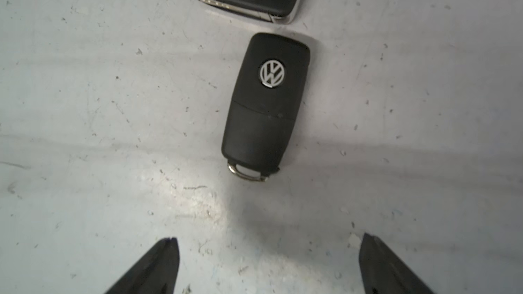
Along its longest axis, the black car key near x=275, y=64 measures 2.8 in.
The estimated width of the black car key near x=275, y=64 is 1.3 in.
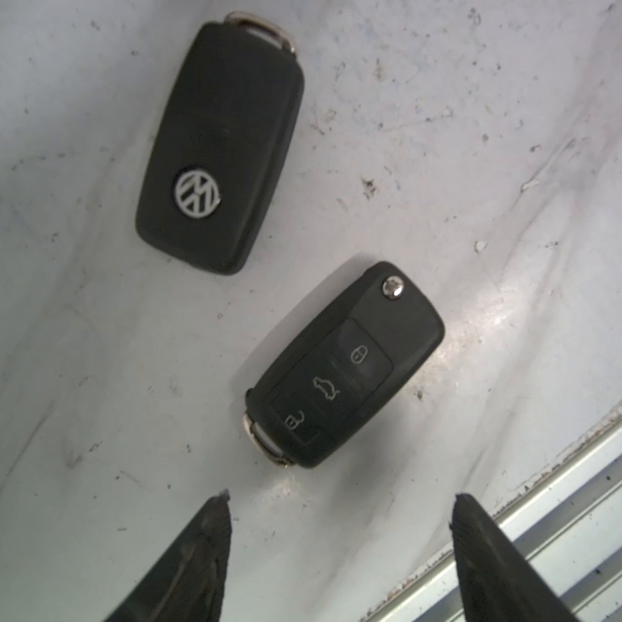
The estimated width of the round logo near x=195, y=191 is 0.5 in.
